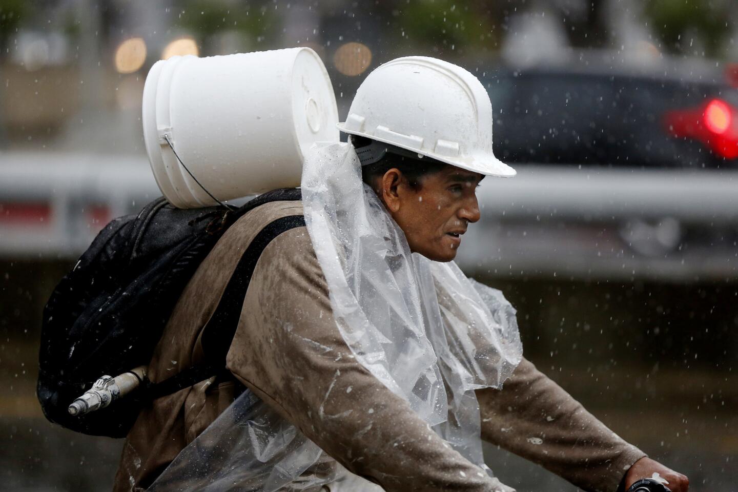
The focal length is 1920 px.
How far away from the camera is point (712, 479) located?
986 cm

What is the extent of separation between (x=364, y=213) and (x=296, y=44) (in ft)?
84.9

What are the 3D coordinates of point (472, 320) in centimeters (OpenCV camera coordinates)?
(27, 19, 499)

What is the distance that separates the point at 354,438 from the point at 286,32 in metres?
28.1

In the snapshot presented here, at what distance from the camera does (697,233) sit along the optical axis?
1311cm

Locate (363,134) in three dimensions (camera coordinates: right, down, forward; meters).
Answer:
(-0.01, -0.26, 4.39)

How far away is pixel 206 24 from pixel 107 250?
28614mm

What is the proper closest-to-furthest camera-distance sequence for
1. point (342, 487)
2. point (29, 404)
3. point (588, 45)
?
point (342, 487) → point (29, 404) → point (588, 45)

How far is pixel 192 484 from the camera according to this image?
428 cm

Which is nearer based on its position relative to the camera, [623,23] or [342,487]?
[342,487]

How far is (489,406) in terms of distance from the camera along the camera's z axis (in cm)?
509

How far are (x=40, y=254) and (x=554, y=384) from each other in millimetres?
9237

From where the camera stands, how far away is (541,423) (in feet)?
16.3

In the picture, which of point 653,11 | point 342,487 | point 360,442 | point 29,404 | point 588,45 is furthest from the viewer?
point 653,11

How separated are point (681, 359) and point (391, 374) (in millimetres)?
9537

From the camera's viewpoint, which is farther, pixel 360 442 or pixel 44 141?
pixel 44 141

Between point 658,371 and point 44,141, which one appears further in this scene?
point 44,141

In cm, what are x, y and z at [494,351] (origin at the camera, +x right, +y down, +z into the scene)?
(32, 27, 491)

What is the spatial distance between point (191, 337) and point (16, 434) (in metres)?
6.93

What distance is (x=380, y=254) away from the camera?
13.8 ft

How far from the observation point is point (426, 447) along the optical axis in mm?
3662

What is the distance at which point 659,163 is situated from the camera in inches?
539

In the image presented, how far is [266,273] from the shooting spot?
399 cm
